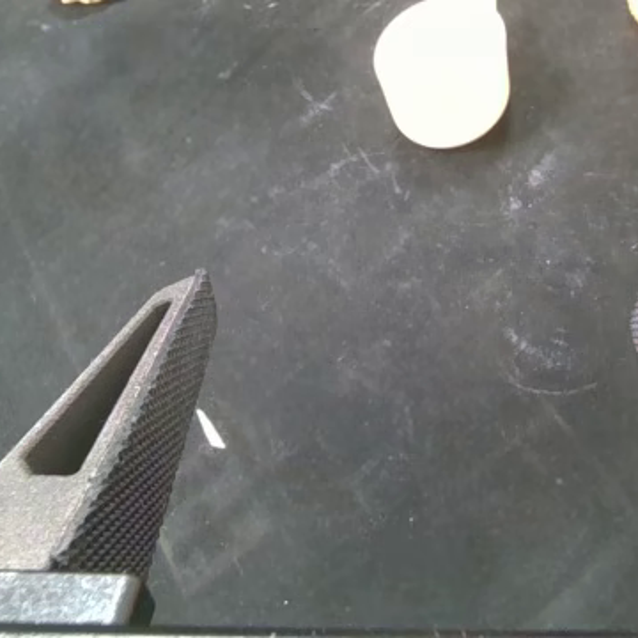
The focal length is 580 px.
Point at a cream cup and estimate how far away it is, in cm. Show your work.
Pixel: (442, 71)
Opposite edges: (376, 74), (509, 74)
Span in pixels = 509 - 376 = 133 px
True span ≈ 5.7 cm
Depth = focal length * true span / span in pixels = 580 * 5.7 / 133 = 24.9 cm
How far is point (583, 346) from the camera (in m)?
0.221
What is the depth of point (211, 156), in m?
0.304
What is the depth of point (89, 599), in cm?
6.4
